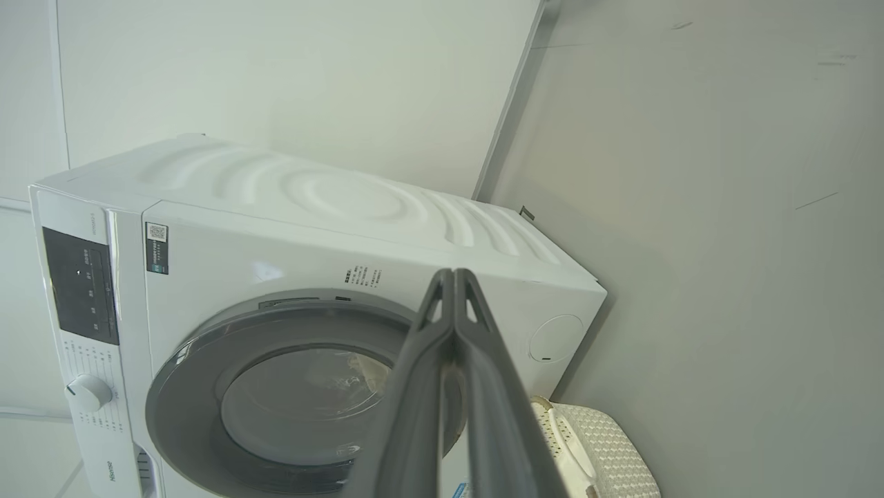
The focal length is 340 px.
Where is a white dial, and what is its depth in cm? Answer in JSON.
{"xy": [86, 392], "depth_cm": 49.0}
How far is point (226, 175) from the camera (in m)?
0.560
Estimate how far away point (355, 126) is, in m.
0.970
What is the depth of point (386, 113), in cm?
96.8
